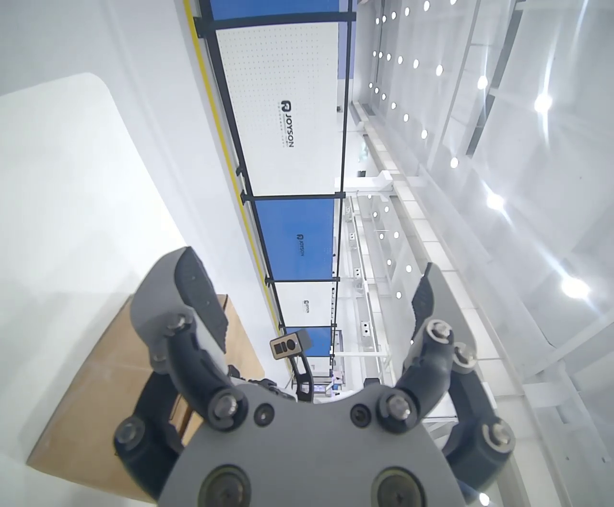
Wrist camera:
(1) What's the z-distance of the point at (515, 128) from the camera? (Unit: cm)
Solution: about 462.6cm
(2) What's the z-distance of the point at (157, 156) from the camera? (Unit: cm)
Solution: about 128.1cm
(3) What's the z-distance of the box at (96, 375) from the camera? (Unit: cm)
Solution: about 26.6cm
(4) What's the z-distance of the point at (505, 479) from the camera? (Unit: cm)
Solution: about 411.2cm
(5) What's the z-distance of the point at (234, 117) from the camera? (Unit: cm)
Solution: about 208.7cm
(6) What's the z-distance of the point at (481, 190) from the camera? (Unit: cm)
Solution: about 568.2cm
